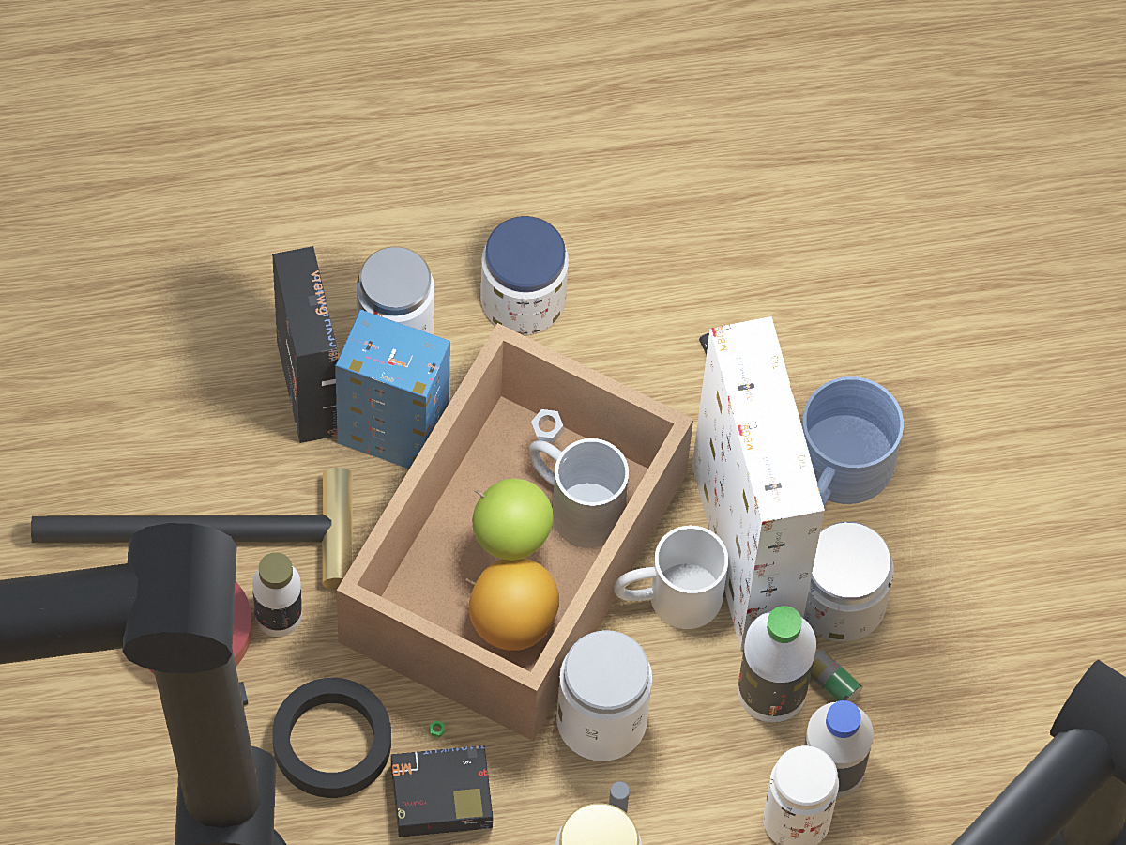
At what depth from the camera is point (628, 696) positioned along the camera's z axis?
4131mm

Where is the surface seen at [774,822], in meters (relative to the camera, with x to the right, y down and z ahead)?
(0.186, 0.353, 4.168)

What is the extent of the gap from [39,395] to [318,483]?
0.27 m

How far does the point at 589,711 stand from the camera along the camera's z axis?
13.588 ft

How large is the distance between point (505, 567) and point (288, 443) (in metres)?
0.27

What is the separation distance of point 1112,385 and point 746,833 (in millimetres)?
568

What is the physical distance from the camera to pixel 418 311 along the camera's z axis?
4.28 m

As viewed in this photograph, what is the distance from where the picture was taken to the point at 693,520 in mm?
4341

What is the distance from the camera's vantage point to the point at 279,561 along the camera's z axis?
4194 mm

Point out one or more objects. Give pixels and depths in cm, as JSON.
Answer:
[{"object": "box", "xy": [756, 473], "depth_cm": 404.9}]

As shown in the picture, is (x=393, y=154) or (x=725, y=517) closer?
(x=725, y=517)

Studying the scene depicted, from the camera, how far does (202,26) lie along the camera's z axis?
14.919 feet

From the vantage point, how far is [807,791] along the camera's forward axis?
13.478 feet

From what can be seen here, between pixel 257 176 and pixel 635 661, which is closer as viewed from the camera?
pixel 635 661

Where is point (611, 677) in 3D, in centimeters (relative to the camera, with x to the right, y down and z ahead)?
(4.2, 22.3, 413.8)

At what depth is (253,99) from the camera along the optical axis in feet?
14.81

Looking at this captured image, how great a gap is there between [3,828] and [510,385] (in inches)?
24.34
